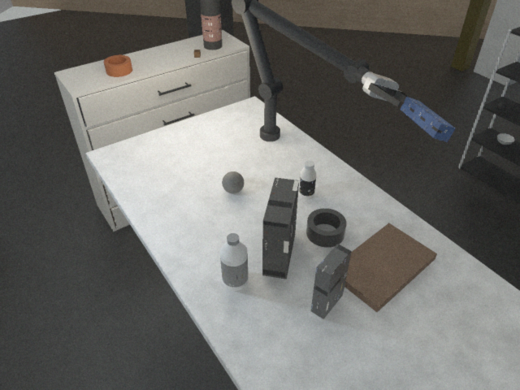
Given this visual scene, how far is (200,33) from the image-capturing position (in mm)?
2577

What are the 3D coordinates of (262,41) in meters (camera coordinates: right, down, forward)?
(0.007, -0.500, 1.467)

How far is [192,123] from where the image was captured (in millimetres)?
1751

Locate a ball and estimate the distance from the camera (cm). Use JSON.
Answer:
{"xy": [232, 182], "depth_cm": 138.7}

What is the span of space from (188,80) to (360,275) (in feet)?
4.174

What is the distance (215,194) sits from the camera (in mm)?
1433

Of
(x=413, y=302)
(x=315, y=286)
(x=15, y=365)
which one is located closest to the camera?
(x=315, y=286)

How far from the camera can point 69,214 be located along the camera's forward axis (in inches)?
93.61

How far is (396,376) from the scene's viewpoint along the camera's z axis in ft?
3.214

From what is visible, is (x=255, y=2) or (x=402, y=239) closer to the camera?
(x=402, y=239)

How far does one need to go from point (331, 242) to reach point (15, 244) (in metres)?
1.706

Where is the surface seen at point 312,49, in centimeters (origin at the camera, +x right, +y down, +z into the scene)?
(16.9, -46.6, 144.5)

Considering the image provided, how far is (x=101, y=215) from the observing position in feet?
7.770

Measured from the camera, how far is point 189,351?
5.853 ft

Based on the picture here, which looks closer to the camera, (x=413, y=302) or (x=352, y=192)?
(x=413, y=302)

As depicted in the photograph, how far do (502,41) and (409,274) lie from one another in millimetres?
2923

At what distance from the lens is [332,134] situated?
2946 millimetres

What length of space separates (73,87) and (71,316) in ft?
3.139
